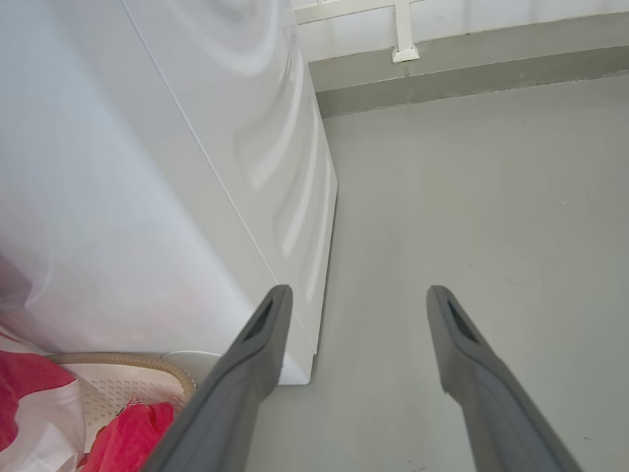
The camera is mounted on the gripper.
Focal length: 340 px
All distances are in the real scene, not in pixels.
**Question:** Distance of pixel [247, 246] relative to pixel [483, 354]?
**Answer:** It comes to 0.257 metres.

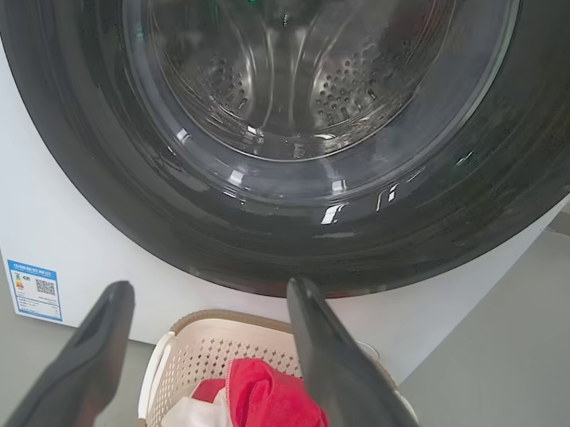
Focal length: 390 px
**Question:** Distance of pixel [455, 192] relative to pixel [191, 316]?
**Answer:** It comes to 0.313 metres.

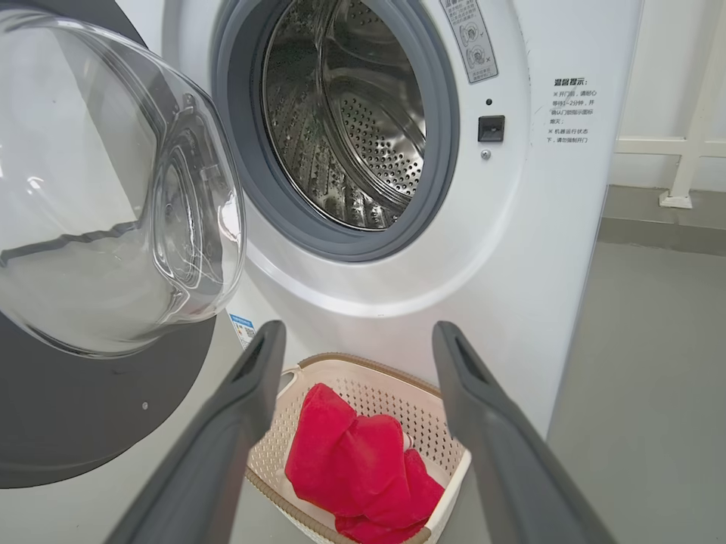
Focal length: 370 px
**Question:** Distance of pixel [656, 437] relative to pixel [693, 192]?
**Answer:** It comes to 0.939 metres.

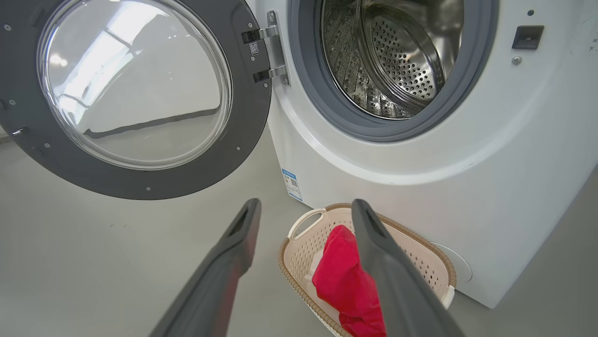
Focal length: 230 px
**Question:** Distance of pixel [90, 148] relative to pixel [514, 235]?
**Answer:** It comes to 0.709 metres.

